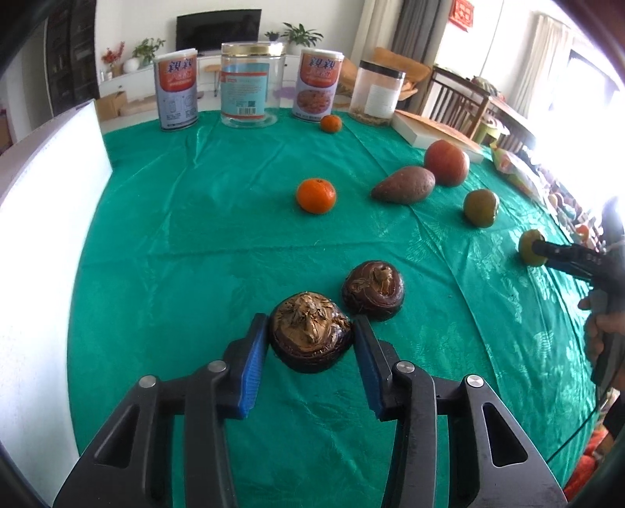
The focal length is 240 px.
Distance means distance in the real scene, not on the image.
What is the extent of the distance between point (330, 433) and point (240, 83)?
35.9 centimetres

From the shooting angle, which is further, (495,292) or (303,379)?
(495,292)

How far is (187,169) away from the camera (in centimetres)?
22.1

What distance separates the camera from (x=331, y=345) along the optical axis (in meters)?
0.103

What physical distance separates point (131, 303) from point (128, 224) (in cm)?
8.1

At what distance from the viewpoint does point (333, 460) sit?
3.79 inches

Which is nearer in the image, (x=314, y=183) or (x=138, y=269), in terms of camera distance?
(x=138, y=269)

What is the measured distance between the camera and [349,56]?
6.339ft

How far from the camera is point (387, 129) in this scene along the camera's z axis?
1.244 ft

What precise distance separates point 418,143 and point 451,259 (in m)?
0.250

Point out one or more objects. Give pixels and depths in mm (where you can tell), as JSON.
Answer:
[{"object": "white board", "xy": [47, 234]}, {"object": "black-lidded jar", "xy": [377, 93], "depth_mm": 326}, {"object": "brownish pear", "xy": [481, 207], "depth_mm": 219}, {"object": "green tablecloth", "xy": [195, 234], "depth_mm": 172}, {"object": "sweet potato", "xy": [404, 183], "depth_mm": 213}, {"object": "small mandarin", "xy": [331, 124], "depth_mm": 307}]

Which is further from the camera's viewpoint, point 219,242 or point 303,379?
point 219,242

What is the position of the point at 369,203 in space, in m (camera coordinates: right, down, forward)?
(0.059, -0.054, 0.227)

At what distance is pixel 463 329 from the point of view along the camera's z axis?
0.157m

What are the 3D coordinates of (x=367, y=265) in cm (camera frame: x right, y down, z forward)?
(3.8, 0.4, 15.5)

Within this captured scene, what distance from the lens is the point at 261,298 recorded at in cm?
15.1

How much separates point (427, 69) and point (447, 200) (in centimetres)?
216.0

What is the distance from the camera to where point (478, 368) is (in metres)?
0.137
